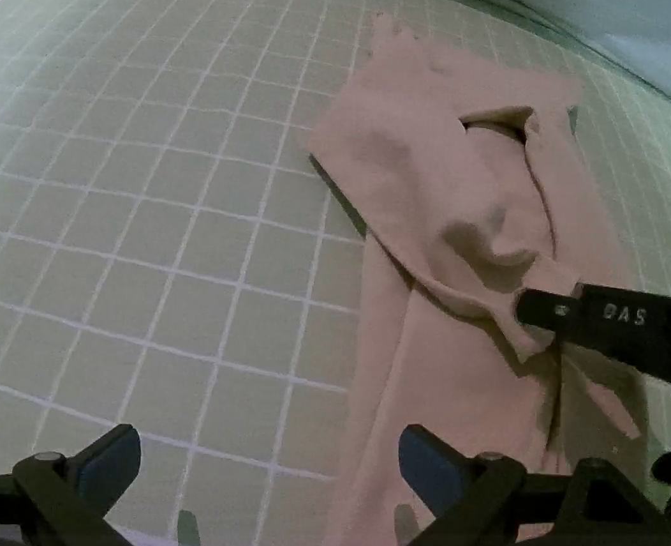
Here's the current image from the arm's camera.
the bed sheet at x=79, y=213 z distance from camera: 271 mm
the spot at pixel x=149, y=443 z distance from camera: 208 mm
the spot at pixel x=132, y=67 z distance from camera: 360 mm
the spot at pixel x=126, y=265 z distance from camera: 257 mm
